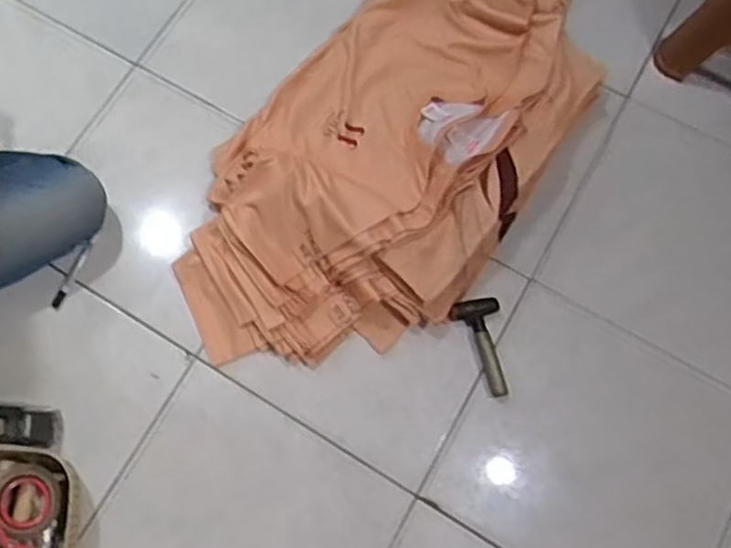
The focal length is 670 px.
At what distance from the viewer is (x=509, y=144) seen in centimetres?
107.7

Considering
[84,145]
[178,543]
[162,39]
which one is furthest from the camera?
[162,39]

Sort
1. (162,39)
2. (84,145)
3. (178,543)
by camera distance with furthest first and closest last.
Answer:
(162,39), (84,145), (178,543)

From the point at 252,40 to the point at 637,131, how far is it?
701mm

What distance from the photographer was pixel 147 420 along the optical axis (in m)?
0.99

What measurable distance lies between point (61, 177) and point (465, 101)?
645 mm

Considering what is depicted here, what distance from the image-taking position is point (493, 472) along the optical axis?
1.04 metres

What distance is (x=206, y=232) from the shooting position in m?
1.04

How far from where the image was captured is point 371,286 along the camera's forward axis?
3.411ft

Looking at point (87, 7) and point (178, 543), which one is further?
point (87, 7)

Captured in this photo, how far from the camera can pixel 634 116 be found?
1220 mm

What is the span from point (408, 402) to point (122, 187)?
1.971 ft

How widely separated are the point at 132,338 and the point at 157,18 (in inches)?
24.76

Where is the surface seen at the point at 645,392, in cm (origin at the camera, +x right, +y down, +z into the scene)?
(43.7, 19.0, 119.9)

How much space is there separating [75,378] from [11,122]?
1.576 feet

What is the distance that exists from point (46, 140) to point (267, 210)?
435mm

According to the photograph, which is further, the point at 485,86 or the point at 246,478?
the point at 485,86

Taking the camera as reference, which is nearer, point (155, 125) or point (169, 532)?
point (169, 532)

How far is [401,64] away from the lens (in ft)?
3.69

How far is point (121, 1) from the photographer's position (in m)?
1.21

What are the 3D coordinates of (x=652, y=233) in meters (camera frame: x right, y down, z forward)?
(0.518, -0.077, 1.382)

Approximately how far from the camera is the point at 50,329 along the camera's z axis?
1010mm

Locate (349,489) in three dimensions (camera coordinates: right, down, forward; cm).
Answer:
(-3.1, 31.7, 101.3)
